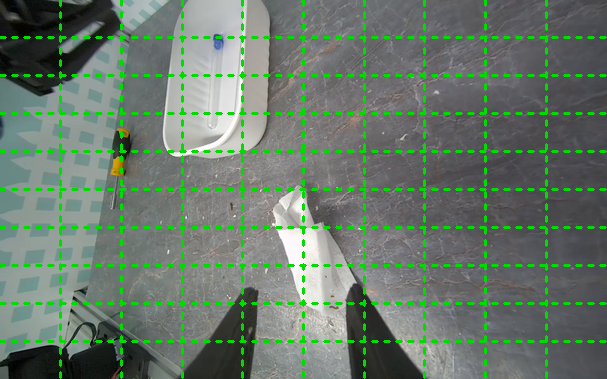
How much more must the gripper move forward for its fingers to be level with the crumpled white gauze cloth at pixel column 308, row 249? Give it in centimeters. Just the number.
9.5
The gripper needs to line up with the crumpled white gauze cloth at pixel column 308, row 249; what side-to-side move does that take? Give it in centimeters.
right by 0.8
